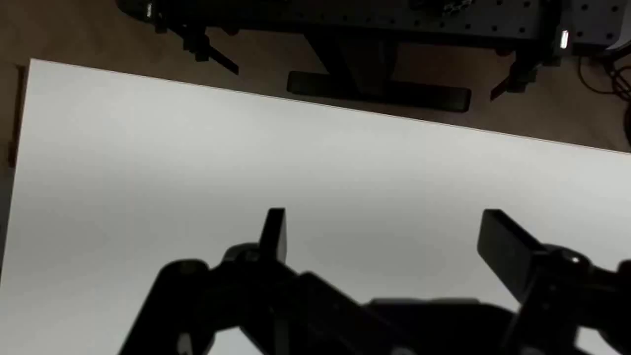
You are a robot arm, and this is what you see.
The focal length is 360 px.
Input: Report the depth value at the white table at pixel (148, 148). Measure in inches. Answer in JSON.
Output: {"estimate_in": 22.9}
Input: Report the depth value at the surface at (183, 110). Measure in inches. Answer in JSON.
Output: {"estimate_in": 22.3}
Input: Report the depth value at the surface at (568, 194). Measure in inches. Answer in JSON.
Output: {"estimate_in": 18.2}
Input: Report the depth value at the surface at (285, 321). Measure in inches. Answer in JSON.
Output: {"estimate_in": 3.7}
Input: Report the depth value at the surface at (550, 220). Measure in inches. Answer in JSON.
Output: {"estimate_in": 18.4}
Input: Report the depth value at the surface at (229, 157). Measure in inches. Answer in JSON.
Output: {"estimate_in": 21.8}
